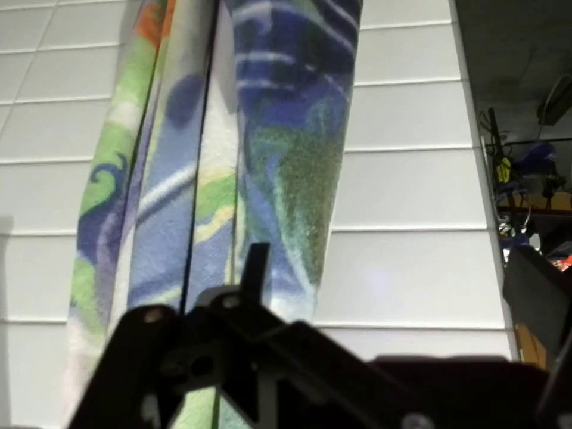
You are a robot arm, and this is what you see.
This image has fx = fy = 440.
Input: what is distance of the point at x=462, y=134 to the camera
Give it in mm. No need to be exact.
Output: 363 millimeters
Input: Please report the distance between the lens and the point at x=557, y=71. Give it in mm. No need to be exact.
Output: 1495 millimeters
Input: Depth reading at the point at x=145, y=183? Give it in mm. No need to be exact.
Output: 246 millimeters
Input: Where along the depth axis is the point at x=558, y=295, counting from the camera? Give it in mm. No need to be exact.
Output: 124 millimeters
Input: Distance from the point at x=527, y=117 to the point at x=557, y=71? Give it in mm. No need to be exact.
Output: 177 millimeters
